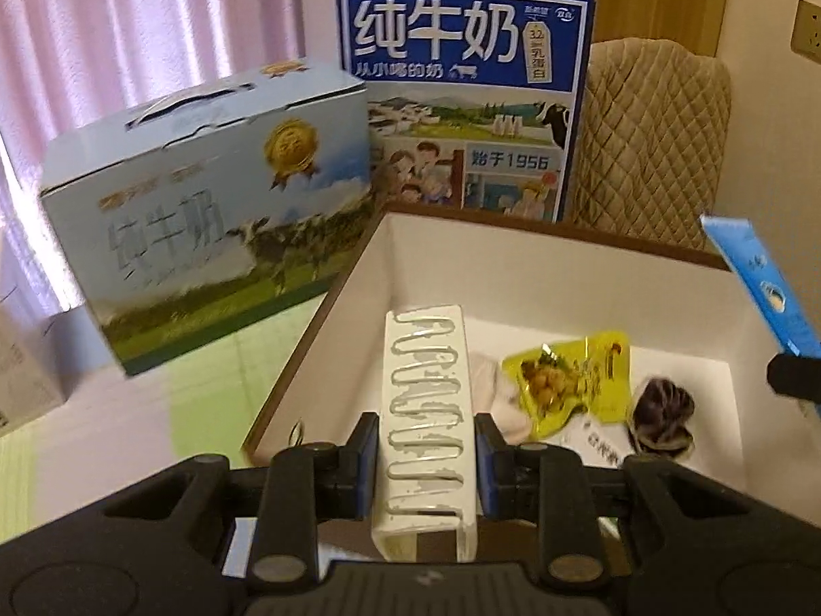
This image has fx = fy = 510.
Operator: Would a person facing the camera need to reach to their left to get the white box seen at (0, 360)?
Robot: No.
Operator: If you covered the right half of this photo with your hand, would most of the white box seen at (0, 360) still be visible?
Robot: Yes.
